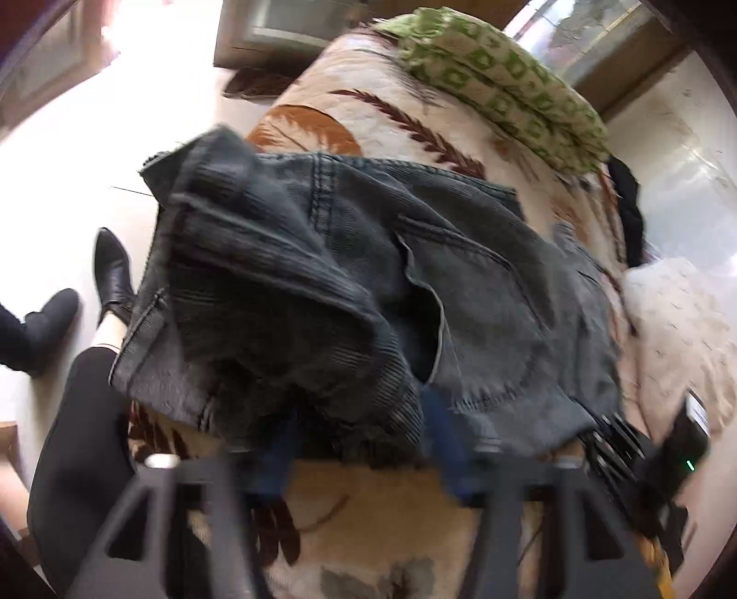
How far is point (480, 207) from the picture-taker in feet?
0.60

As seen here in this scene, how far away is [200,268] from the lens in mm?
70

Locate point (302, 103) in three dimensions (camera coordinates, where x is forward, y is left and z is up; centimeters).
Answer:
(23.1, 6.5, 22.3)

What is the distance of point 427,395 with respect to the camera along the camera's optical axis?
0.10 m

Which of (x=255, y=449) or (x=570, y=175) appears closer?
(x=255, y=449)

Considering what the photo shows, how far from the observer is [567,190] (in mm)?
431

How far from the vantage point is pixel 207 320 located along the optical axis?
0.256 ft

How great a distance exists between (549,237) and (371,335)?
36.4 cm

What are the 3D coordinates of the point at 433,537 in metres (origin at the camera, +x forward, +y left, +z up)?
(0.148, -0.048, -0.153)

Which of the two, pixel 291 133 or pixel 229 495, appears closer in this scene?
pixel 229 495

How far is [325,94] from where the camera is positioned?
0.795ft

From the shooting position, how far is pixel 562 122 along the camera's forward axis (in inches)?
12.92

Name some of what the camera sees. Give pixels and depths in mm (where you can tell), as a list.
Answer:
- white pillow (677,323)
- pants (461,277): 168 mm

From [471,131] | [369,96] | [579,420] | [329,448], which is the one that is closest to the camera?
[329,448]

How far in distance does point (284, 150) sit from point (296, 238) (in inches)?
6.63

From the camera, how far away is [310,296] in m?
0.08

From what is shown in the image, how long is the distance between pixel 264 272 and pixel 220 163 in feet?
0.12

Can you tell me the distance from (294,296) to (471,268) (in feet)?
0.43
